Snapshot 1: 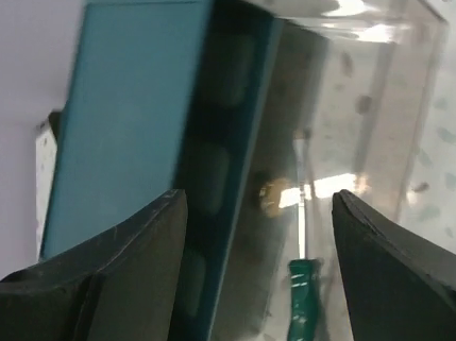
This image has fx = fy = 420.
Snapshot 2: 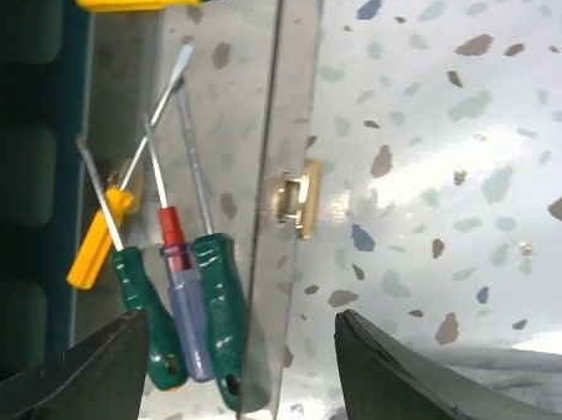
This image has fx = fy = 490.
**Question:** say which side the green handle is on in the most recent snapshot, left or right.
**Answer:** Left.

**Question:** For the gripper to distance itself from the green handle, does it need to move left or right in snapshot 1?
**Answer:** Left.

